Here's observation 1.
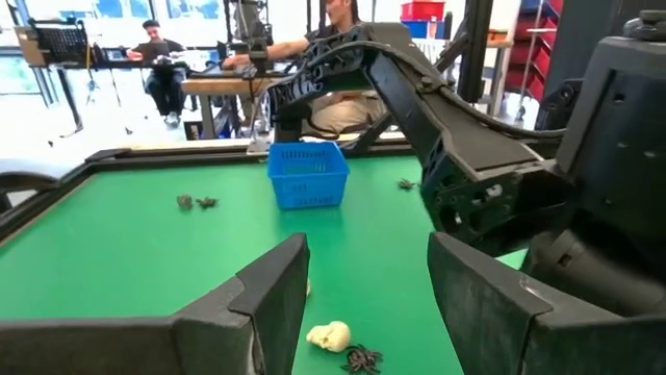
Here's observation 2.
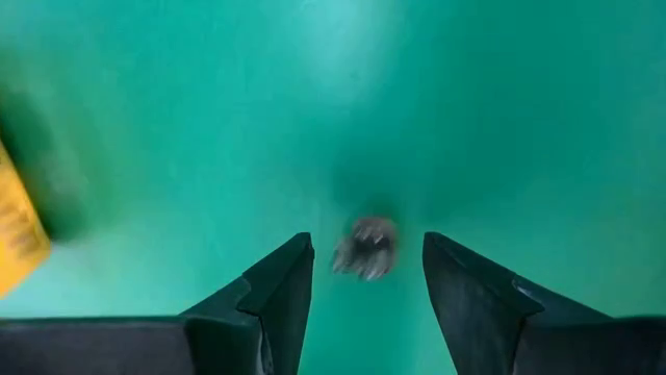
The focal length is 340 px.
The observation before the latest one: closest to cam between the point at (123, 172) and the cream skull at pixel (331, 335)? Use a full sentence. Between the point at (123, 172) and the cream skull at pixel (331, 335), the one closer to the camera is the cream skull at pixel (331, 335).
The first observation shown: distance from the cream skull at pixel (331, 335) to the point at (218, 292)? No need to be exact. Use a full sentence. Taking depth into account, the cream skull at pixel (331, 335) and the point at (218, 292) are 224 millimeters apart.
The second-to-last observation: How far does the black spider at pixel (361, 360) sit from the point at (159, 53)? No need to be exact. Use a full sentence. The direct distance between the point at (159, 53) and the black spider at pixel (361, 360) works out to 3800 millimeters.
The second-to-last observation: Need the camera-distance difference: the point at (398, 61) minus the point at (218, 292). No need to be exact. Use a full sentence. Relative to the camera, the point at (398, 61) is deeper than the point at (218, 292) by 212 millimeters.
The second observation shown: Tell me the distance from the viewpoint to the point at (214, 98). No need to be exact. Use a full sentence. The point at (214, 98) lies at roughly 107 millimeters from the camera.
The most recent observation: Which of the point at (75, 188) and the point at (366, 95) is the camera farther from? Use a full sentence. From the camera's viewpoint, the farther of the point at (75, 188) and the point at (366, 95) is the point at (75, 188).
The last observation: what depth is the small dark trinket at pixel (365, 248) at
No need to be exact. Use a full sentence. From where the picture was taken, the small dark trinket at pixel (365, 248) is about 111 millimeters away.
